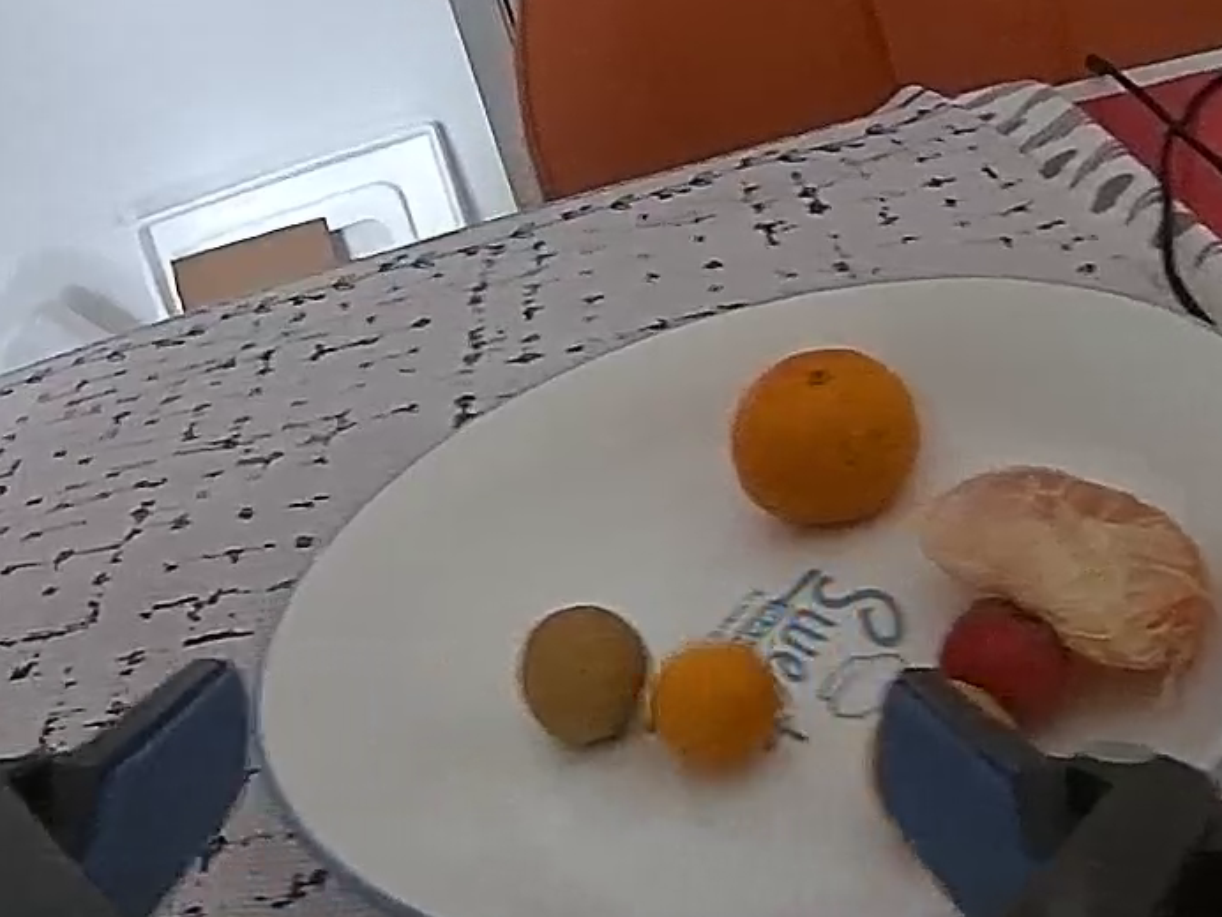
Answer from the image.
In the camera's view, should the gripper head left or right to get from the small orange fruit at 829,426 to the small olive-brown round fruit at 583,666?
A) right
B) left
=> B) left
Which sits closer to the frame's left border: the small red fruit at 995,651 or the small olive-brown round fruit at 583,666?
A) the small red fruit
B) the small olive-brown round fruit
=> B) the small olive-brown round fruit
If the screen darkens row by row starting at the bottom, which of the small orange fruit at 829,426 or the small red fruit at 995,651 goes dark first?
A) the small red fruit
B) the small orange fruit
=> A) the small red fruit
If this photo were flipped top-to-bottom, on which side would the small orange fruit at 829,426 appear, left or right?
A) right
B) left
=> A) right
